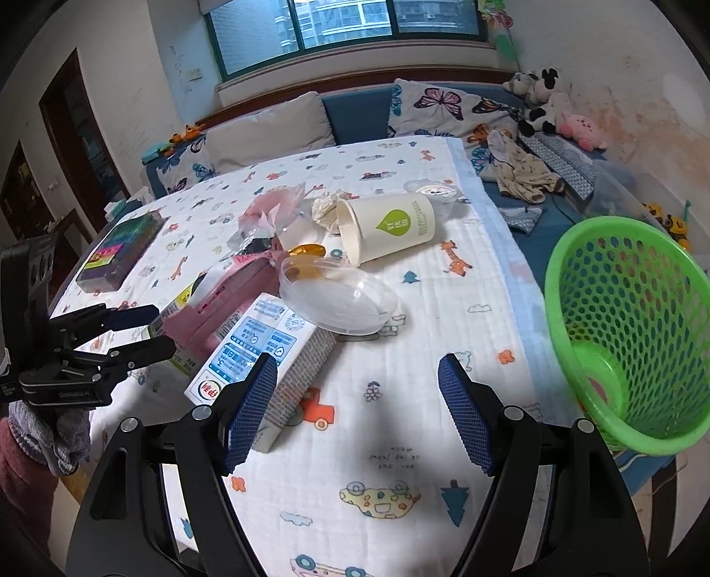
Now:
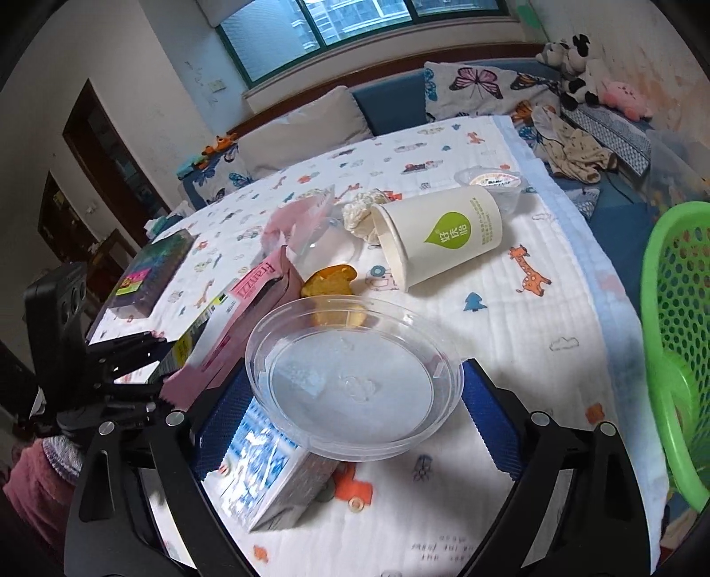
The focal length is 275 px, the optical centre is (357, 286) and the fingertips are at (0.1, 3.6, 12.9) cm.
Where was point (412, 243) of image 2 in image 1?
[367, 228]
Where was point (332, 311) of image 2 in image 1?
[314, 267]
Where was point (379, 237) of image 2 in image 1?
[340, 227]
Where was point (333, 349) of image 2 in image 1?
[310, 293]
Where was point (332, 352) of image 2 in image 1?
[308, 296]
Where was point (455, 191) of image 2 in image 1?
[402, 195]
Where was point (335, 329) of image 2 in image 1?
[310, 281]
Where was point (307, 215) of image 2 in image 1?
[288, 199]
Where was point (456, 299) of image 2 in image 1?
[397, 274]
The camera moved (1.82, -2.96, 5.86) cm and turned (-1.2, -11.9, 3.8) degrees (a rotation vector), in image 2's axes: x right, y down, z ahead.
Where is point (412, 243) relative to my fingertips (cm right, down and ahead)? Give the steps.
In image 1: (367, 228)
Lens distortion: small
Without the rotation = (367, 228) rotated by (1.2, 11.9, -3.8) degrees = (421, 218)
Disparity in y = 218 - 243 = -25 px
Pixels from centre = 218 - 286 = -68 px
Depth = (focal length * move down - pixels from centre * move ahead) / disparity = (275 * (-2.96) - (-68) * 5.86) / (-25) = (-814 - (-398.48)) / (-25) = -415.52 / (-25) = 16.6 cm
Right of the camera = (x - centre x) * depth / focal length = (412 - 357) * 16.6 / 275 = 3.3 cm
Down from the camera = (y - centre y) * depth / focal length = (243 - 286) * 16.6 / 275 = -2.6 cm
Offset = (right, down, depth) - fingertips = (3.3, -2.6, 16.6) - (0.1, 3.6, 12.9) = (3.2, -6.2, 3.7) cm
Would closing now pinch that exact spot? no
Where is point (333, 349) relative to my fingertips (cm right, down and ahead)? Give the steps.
In image 1: (310, 293)
Lens distortion: small
Without the rotation = (310, 293) rotated by (1.2, 11.9, -3.8) degrees = (368, 288)
Disparity in y = 288 - 349 = -61 px
Pixels from centre = 288 - 286 = 2 px
Depth = (focal length * move down - pixels from centre * move ahead) / disparity = (275 * (-2.96) - 2 * 5.86) / (-61) = (-814 - 11.72) / (-61) = -825.72 / (-61) = 13.5 cm
Right of the camera = (x - centre x) * depth / focal length = (333 - 357) * 13.5 / 275 = -1.2 cm
Down from the camera = (y - centre y) * depth / focal length = (349 - 286) * 13.5 / 275 = 3.1 cm
Offset = (right, down, depth) - fingertips = (-1.2, 3.1, 13.5) - (0.1, 3.6, 12.9) = (-1.3, -0.5, 0.6) cm
Would closing now pinch that exact spot? maybe
